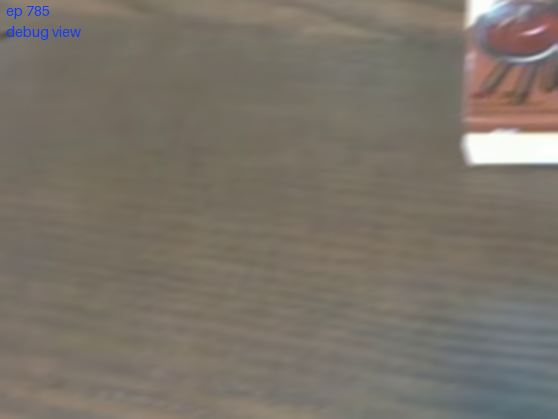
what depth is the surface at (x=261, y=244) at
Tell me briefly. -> Somewhere near 10.3 inches.
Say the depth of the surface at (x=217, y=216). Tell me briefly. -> Depth: 10.7 inches.
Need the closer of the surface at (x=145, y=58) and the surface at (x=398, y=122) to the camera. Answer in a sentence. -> It's the surface at (x=398, y=122).
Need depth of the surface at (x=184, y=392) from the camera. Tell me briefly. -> 9.3 inches or so.
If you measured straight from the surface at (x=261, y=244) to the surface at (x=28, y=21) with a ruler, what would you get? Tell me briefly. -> Somewhere around 6.3 inches.
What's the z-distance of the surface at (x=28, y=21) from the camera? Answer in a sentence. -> It's 13.9 inches away.
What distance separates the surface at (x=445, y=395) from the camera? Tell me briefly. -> 8.6 inches or so.
